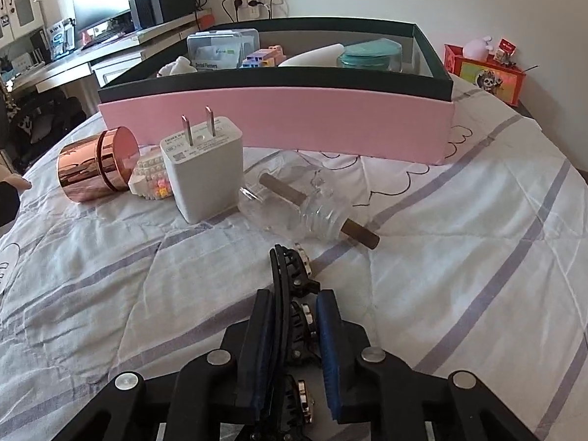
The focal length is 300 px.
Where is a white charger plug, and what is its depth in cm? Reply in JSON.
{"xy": [204, 172], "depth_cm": 14.2}
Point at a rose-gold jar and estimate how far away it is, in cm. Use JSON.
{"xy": [94, 167], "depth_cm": 16.4}
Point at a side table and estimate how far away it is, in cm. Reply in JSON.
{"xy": [524, 110], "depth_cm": 92.0}
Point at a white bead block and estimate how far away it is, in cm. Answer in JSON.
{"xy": [150, 179], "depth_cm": 16.5}
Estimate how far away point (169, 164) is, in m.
0.136
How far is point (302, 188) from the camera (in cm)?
15.8
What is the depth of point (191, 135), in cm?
13.8
